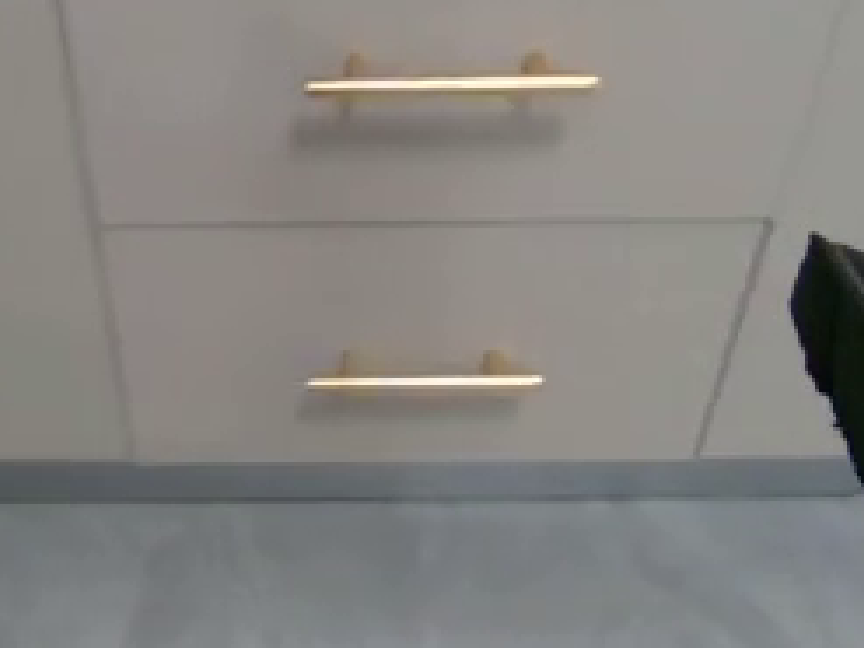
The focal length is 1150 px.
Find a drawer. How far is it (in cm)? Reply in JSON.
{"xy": [599, 302], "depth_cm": 80.2}
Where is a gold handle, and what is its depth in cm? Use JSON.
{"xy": [498, 376], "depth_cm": 83.9}
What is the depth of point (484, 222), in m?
0.747
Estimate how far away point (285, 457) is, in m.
0.908
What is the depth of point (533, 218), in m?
0.746
